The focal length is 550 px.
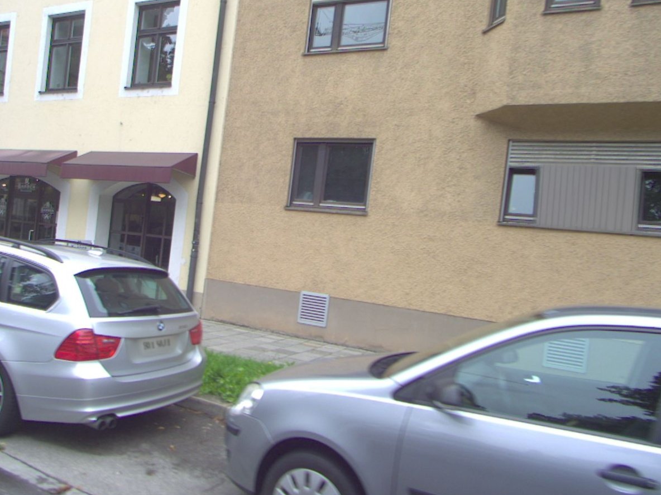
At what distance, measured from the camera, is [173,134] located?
37.1 feet

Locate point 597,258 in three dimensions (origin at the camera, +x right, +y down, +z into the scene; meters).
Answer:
(3.78, 0.17, 8.46)

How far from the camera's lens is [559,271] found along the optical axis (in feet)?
28.3

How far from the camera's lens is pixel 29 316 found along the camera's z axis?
3.73 metres

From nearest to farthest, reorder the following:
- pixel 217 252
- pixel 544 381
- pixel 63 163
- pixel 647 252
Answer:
pixel 544 381 → pixel 647 252 → pixel 217 252 → pixel 63 163

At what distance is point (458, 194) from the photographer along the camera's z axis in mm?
9202

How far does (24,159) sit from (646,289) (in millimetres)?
12431

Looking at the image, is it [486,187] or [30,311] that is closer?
[30,311]

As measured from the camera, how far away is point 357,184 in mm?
12558

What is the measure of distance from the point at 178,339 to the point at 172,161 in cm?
701

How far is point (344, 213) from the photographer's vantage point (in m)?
9.82

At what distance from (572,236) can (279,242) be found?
4.75 metres

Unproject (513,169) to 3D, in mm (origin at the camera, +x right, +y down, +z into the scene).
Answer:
(2786, -1148, 9023)

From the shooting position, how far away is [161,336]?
13.7 feet

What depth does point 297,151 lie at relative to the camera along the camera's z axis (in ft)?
34.1

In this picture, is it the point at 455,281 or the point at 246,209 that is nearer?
the point at 455,281

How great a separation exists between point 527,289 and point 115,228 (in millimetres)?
8833

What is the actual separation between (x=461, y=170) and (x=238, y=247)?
167 inches

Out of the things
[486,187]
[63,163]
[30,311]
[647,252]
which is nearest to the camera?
[30,311]

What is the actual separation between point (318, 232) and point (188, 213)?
2.91 m

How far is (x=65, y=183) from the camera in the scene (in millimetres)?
12381

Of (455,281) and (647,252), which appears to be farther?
(455,281)

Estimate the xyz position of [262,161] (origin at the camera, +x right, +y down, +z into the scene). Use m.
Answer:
(-1.32, -1.57, 10.50)
